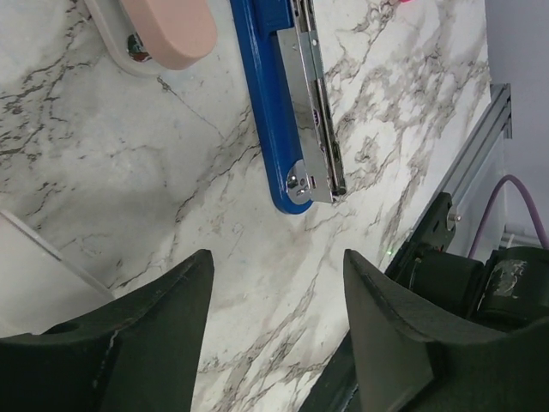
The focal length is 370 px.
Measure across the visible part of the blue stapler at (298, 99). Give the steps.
True size ≈ 4.0 cm
Endpoints: (252, 109), (326, 94)
Apparent size = sqrt((326 - 252)^2 + (109 - 94)^2) = 76 px
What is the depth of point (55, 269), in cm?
14.0
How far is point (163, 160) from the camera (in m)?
0.170
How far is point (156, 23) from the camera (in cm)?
11.8
